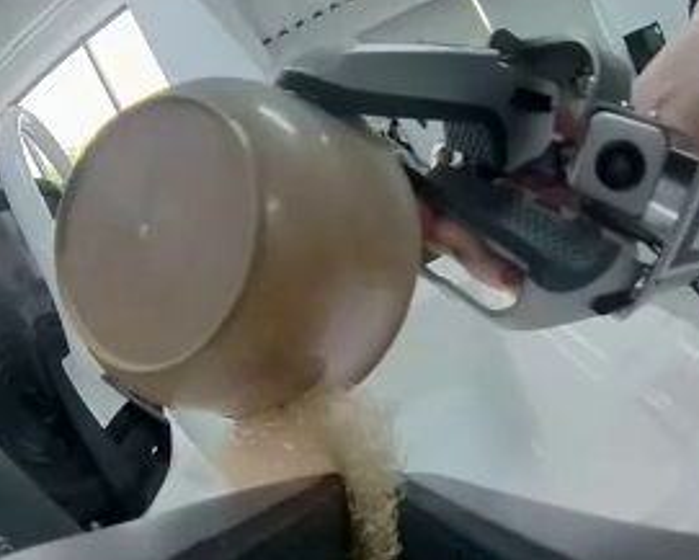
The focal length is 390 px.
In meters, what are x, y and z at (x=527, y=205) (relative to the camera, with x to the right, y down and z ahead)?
(0.065, -0.028, 0.133)

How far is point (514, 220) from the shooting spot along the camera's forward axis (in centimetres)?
12.1

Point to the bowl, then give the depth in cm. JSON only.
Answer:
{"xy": [230, 246], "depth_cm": 7.5}

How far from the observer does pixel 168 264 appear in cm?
7.9

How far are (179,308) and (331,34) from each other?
4.740 meters

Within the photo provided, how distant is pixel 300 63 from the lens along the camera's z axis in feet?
0.363

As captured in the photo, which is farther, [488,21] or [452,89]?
[488,21]

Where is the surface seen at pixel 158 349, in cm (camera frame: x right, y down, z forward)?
(-4.1, 1.5, 7.8)

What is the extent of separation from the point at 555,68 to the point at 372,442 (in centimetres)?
15.8

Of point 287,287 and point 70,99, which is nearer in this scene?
point 287,287

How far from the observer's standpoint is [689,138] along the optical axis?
0.151 m

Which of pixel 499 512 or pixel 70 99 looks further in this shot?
pixel 70 99

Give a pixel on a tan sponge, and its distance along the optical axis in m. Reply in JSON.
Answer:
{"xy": [367, 545], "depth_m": 0.095}

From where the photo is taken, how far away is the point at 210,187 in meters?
0.077

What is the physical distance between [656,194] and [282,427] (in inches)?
5.69

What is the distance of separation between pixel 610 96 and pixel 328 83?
111 millimetres

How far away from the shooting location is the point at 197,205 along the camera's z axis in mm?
78

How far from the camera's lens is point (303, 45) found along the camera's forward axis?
12.931 feet

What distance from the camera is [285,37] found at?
3.935 m
